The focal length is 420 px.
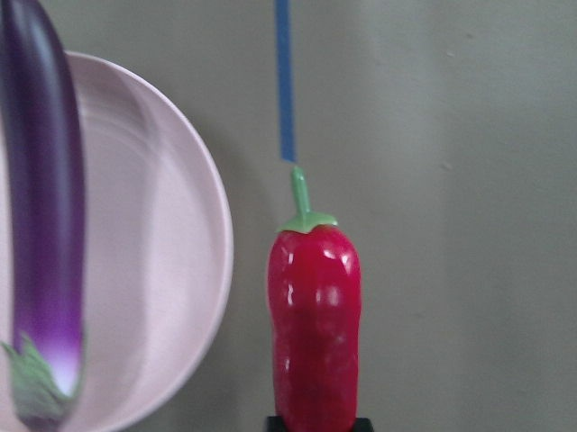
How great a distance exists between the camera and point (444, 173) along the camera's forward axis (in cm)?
26.3

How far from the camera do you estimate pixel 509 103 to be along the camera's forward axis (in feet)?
0.87

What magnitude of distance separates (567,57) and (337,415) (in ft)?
0.88

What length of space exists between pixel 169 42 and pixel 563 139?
0.26m

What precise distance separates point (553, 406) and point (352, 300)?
19.3 cm

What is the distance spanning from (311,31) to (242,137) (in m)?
0.08

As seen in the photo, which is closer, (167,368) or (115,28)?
(167,368)

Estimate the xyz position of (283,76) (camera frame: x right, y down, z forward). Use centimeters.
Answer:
(-0.4, -9.3, 27.3)

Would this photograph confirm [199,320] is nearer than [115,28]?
Yes

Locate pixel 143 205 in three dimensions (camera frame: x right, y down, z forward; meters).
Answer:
(-0.091, -0.008, 0.264)

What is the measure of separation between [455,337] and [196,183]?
0.609ft

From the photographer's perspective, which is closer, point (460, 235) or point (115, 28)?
point (460, 235)

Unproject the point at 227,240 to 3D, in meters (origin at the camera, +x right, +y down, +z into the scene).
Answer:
(-0.038, 0.014, 0.259)

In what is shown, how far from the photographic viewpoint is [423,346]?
0.26m

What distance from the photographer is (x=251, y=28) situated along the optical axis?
0.908ft

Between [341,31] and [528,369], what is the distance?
24.1 centimetres

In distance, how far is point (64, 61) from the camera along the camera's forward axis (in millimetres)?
266

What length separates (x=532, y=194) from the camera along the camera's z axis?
260 mm

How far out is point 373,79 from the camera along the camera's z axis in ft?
0.89

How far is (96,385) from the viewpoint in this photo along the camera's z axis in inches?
10.07

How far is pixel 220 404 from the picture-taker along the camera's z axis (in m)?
0.26
